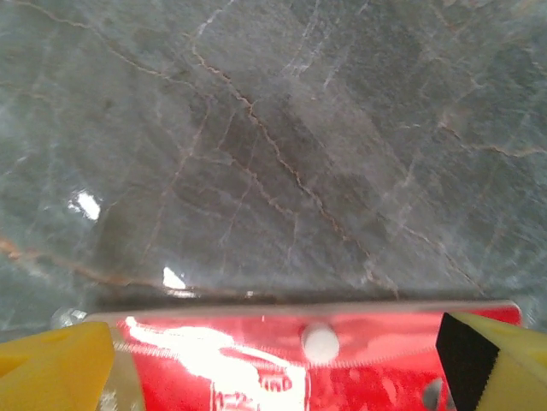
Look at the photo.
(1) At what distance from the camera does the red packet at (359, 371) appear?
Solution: ~12.3 centimetres
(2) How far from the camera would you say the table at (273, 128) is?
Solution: ~10.4 centimetres
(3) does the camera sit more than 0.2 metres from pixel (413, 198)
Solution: nope
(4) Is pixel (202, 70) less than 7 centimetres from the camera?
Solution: nope
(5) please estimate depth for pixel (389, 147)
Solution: ~10.9 centimetres
